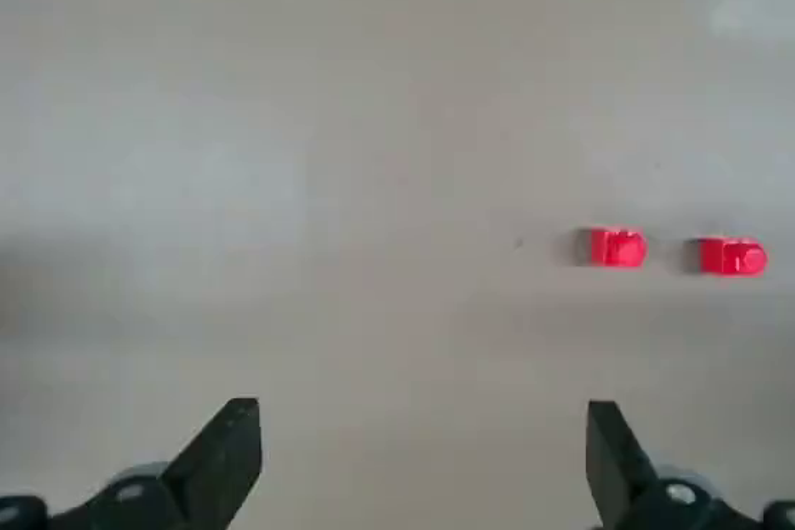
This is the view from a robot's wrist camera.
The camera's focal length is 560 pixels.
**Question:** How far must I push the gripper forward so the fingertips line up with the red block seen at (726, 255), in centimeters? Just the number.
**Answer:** 34.1

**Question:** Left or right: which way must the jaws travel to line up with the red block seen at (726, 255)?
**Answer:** right

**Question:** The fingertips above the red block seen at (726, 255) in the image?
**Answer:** no

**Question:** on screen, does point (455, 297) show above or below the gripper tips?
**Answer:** above

